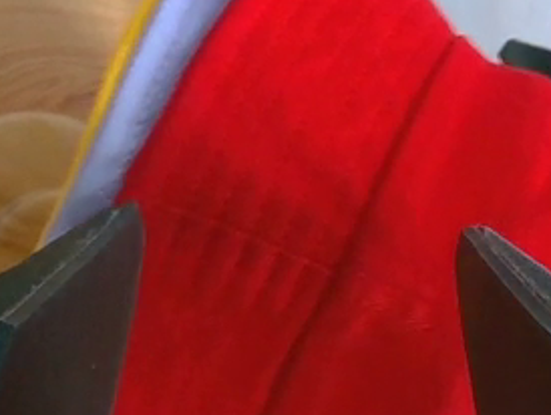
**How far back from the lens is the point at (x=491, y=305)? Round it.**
~5 inches

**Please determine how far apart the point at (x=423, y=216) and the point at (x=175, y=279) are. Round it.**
~2 inches

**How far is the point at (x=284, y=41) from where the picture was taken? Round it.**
~7 inches

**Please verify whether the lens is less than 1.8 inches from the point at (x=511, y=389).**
no

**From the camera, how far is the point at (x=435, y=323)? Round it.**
~7 inches

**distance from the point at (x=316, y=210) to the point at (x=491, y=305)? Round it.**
~2 inches

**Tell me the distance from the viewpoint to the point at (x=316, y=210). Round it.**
~7 inches

